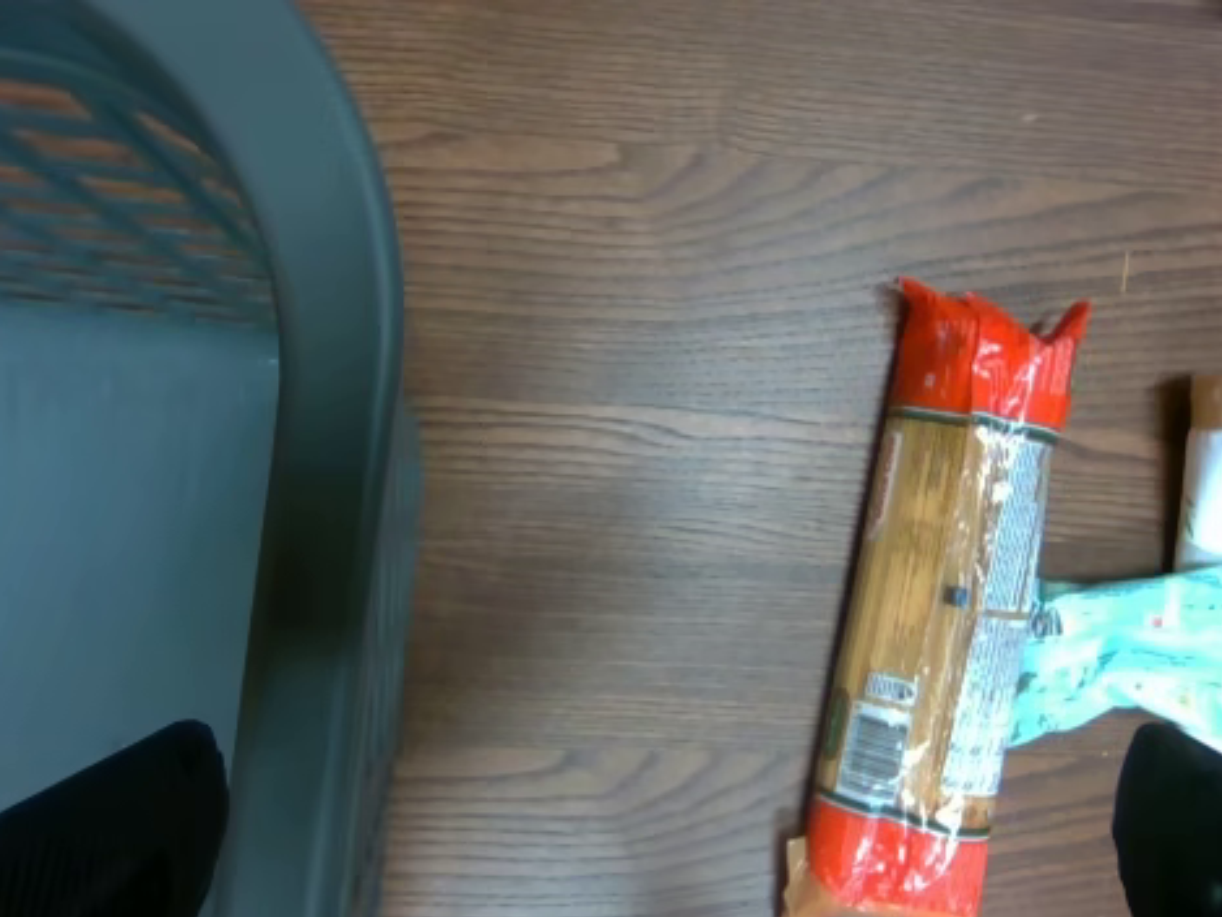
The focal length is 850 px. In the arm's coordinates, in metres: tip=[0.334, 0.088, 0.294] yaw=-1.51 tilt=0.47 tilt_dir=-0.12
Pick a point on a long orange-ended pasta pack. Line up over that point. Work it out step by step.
Long orange-ended pasta pack: pixel (889, 858)
Going straight down, the gripper lands at: (593, 546)
Error right in the image ≈ 0.132 m
Error up in the image ≈ -0.136 m
Image right, in the arm's axes = (cos(yaw), sin(yaw)) = (cos(-1.51), sin(-1.51)) = (0.061, -0.998)
Image up, in the arm's axes = (-sin(yaw), cos(yaw)) = (0.998, 0.061)
Move = error right × image right + error up × image up = 0.132 × (0.061, -0.998) + (-0.136) × (0.998, 0.061) = (-0.128, -0.140) m
Goal = tip + move = (0.334, 0.088) + (-0.128, -0.140) = (0.206, -0.052) m
Distance to move = √((-0.128)² + (-0.140)²) = 0.190 m
Already lined up (within 0.02 m)? 0.190 ≥ 0.02, so no
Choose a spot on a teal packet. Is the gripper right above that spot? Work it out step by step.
Teal packet: pixel (1142, 642)
Going straight down, the gripper lands at: (593, 546)
Error right in the image ≈ 0.252 m
Error up in the image ≈ -0.041 m
Image right, in the arm's axes = (cos(yaw), sin(yaw)) = (cos(-1.51), sin(-1.51)) = (0.061, -0.998)
Image up, in the arm's axes = (-sin(yaw), cos(yaw)) = (0.998, 0.061)
Move = error right × image right + error up × image up = 0.252 × (0.061, -0.998) + (-0.041) × (0.998, 0.061) = (-0.026, -0.254) m
Goal = tip + move = (0.334, 0.088) + (-0.026, -0.254) = (0.308, -0.166) m
Distance to move = √((-0.026)² + (-0.254)²) = 0.255 m
Lined up (within 0.02 m)? 0.255 ≥ 0.02, so no
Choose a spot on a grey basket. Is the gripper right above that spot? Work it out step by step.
Grey basket: pixel (19, 134)
Going straight down, the gripper lands at: (593, 546)
Error right in the image ≈ -0.132 m
Error up in the image ≈ 0.108 m
Image right, in the arm's axes = (cos(yaw), sin(yaw)) = (cos(-1.51), sin(-1.51)) = (0.061, -0.998)
Image up, in the arm's axes = (-sin(yaw), cos(yaw)) = (0.998, 0.061)
Move = error right × image right + error up × image up = -0.132 × (0.061, -0.998) + 0.108 × (0.998, 0.061) = (0.100, 0.138) m
Goal = tip + move = (0.334, 0.088) + (0.100, 0.138) = (0.434, 0.226) m
Distance to move = √(0.100² + 0.138²) = 0.170 m
Lined up (within 0.02 m)? 0.170 ≥ 0.02, so no
